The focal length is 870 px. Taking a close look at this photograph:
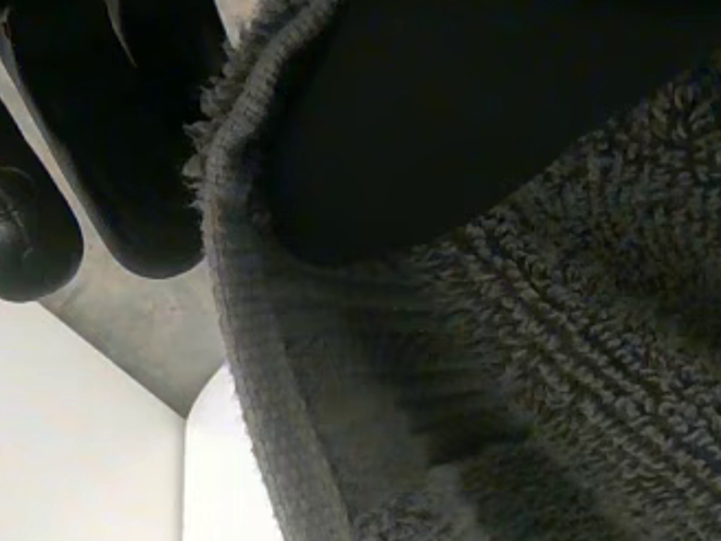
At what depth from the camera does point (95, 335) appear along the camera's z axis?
712 millimetres

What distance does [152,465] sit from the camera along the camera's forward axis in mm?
629

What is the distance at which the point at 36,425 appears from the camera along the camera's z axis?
55.3cm

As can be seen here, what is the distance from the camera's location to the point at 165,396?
29.17 inches
